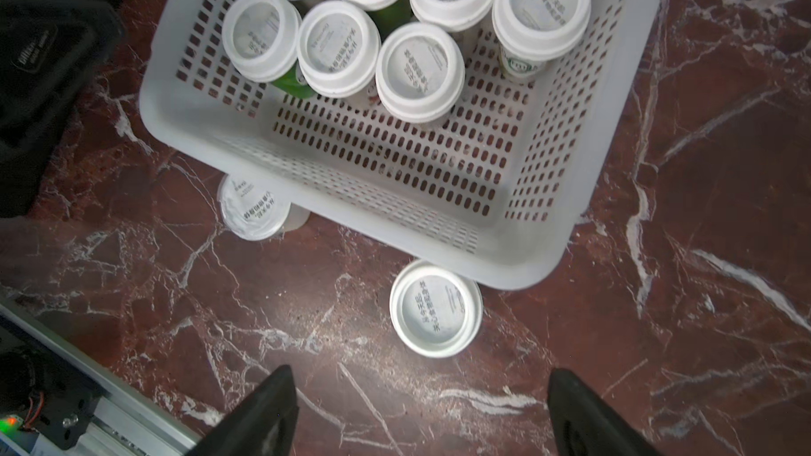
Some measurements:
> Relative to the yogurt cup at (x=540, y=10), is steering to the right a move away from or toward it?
toward
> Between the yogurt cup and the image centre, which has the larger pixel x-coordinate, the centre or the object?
the object
